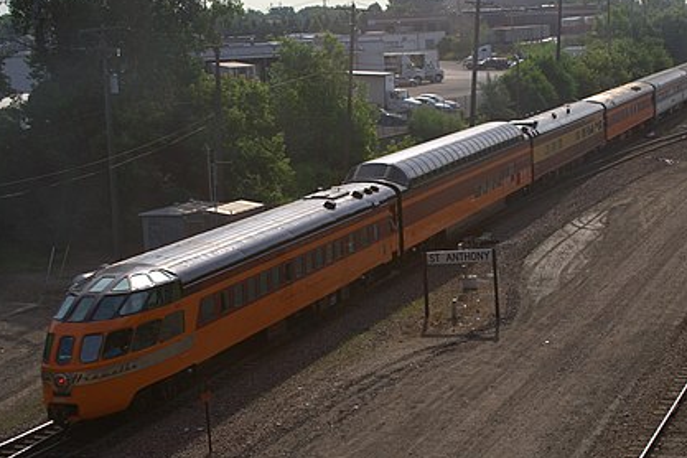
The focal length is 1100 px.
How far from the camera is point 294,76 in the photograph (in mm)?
47845

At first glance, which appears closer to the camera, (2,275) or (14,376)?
(14,376)

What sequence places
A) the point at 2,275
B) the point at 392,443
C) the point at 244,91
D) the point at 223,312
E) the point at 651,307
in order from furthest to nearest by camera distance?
the point at 244,91 > the point at 2,275 > the point at 651,307 > the point at 223,312 > the point at 392,443

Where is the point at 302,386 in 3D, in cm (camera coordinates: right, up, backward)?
(-80, -308, -2173)

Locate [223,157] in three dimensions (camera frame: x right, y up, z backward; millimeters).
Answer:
(-4393, 2625, -40511)

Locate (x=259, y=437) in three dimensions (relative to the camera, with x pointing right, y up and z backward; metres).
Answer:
(-1.43, -3.56, -19.03)

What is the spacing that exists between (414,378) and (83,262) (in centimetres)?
1773

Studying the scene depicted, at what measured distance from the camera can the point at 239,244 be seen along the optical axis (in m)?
22.8

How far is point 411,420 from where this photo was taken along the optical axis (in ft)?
63.7

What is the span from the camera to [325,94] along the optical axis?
47583mm

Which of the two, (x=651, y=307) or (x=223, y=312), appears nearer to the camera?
(x=223, y=312)

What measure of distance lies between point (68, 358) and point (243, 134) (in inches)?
909

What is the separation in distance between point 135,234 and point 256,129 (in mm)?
6902

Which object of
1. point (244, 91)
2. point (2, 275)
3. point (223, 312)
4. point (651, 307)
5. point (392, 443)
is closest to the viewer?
point (392, 443)

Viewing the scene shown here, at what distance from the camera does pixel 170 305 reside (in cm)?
2029

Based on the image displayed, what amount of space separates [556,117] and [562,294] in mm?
19249

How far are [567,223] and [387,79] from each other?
41916 millimetres

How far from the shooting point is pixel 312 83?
156ft

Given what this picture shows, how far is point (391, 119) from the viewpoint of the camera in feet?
225

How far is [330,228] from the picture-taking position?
85.5 feet

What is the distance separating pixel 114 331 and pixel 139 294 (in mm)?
857

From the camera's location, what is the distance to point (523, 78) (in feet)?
217

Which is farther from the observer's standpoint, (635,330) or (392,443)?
(635,330)
